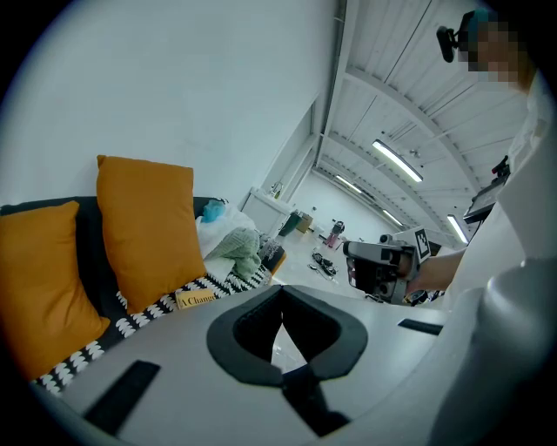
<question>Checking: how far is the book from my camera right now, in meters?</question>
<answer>0.40 meters</answer>
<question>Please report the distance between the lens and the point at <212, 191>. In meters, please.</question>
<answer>0.76 meters</answer>
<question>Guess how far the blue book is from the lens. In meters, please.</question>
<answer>No blue book visible</answer>
